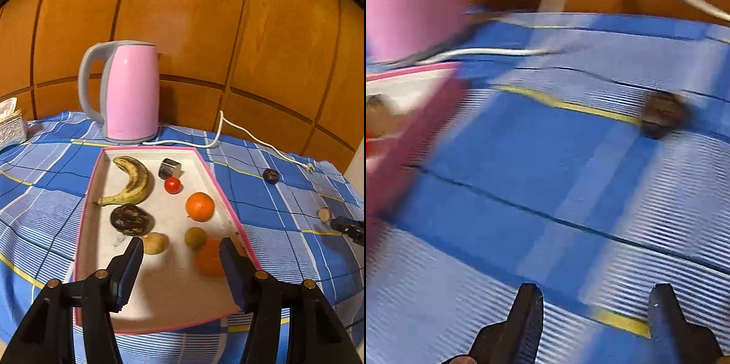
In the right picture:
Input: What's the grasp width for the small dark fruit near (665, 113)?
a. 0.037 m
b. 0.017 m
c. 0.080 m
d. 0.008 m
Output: a. 0.037 m
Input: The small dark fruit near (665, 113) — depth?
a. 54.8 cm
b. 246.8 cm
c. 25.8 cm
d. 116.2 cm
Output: c. 25.8 cm
